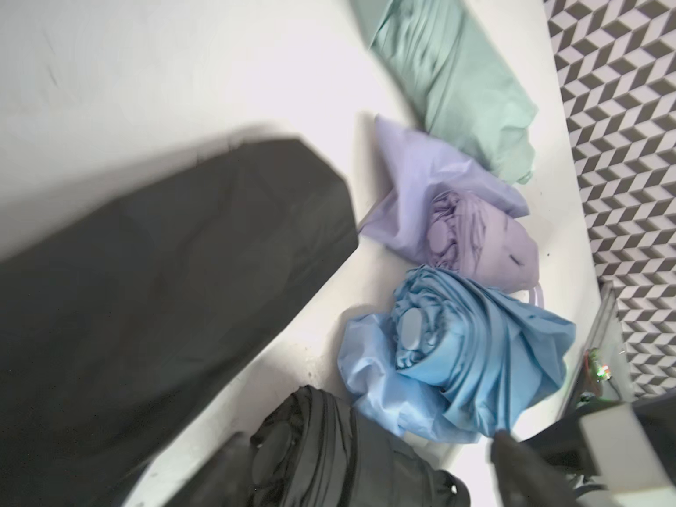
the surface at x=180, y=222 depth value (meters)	0.110
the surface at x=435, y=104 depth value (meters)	0.207
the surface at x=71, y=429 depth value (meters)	0.088
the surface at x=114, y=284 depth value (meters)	0.094
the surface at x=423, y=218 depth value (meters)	0.202
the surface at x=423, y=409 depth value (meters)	0.176
